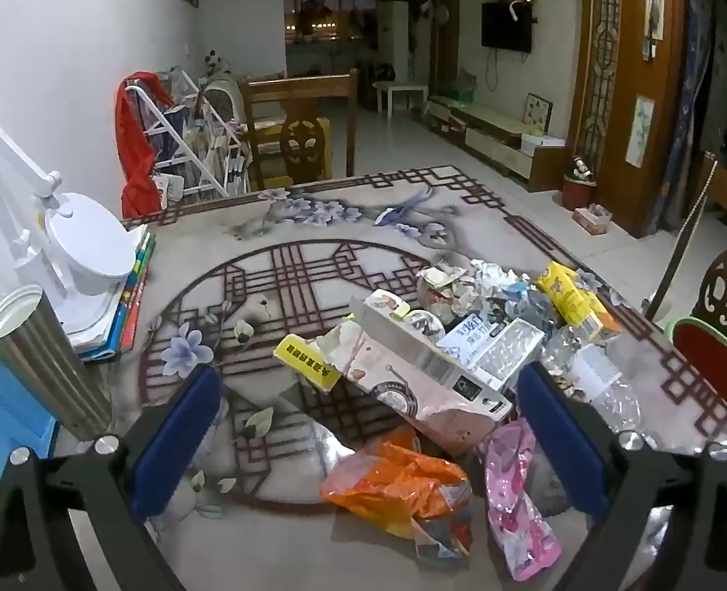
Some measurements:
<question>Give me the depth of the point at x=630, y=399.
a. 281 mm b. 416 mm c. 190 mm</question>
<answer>a.</answer>
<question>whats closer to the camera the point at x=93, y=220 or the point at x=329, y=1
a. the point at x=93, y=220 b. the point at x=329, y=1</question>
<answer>a.</answer>
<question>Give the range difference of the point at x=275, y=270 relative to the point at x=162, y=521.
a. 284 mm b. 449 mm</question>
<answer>a.</answer>
